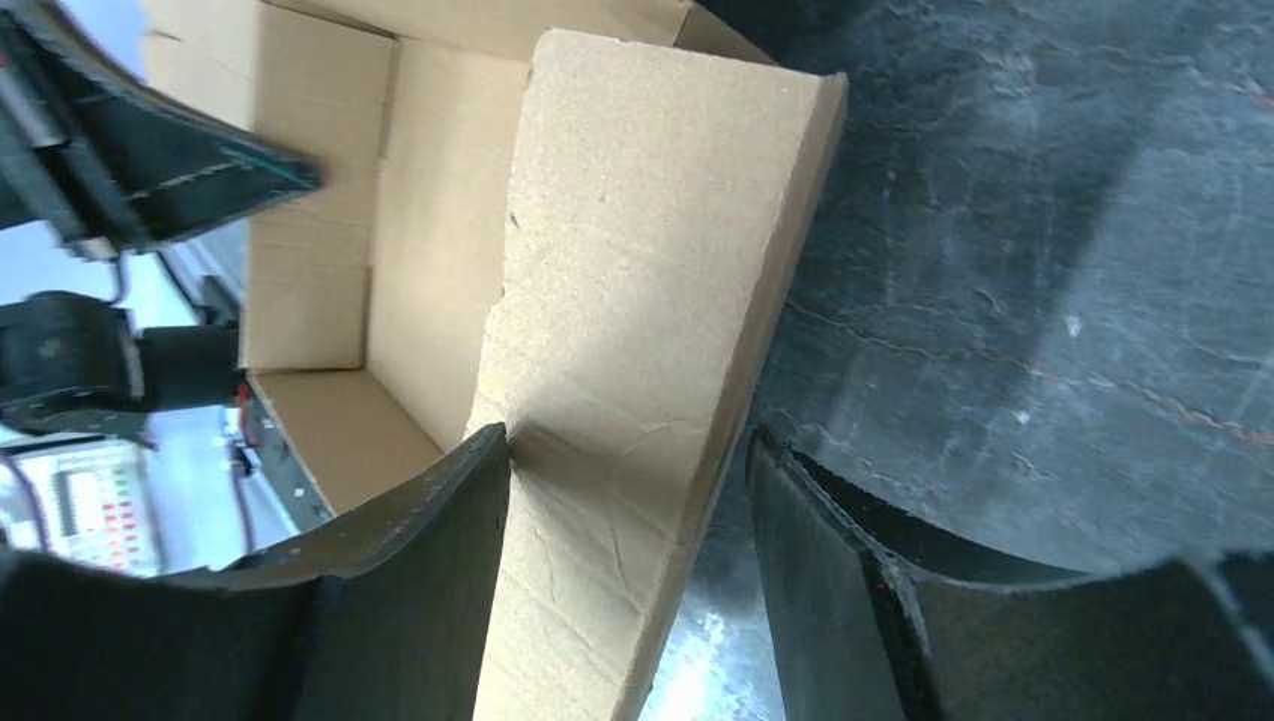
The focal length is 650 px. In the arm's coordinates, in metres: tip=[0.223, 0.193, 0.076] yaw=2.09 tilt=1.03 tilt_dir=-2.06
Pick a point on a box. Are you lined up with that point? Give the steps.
Box: pixel (523, 274)
Spot straight below the gripper: (626, 435)
Error right in the image ≈ -0.016 m
Error up in the image ≈ 0.037 m
Image right, in the arm's axes = (cos(yaw), sin(yaw)) = (cos(2.09), sin(2.09)) = (-0.496, 0.868)
Image up, in the arm's axes = (-sin(yaw), cos(yaw)) = (-0.868, -0.496)
Move = error right · image right + error up · image up = -0.016 · (-0.496, 0.868) + 0.037 · (-0.868, -0.496) = (-0.024, -0.032) m
Goal = tip + move = (0.223, 0.193) + (-0.024, -0.032) = (0.199, 0.161) m
Length of the move = √((-0.024)² + (-0.032)²) = 0.040 m
Lined up (within 0.02 m)? 0.040 ≥ 0.02, so no
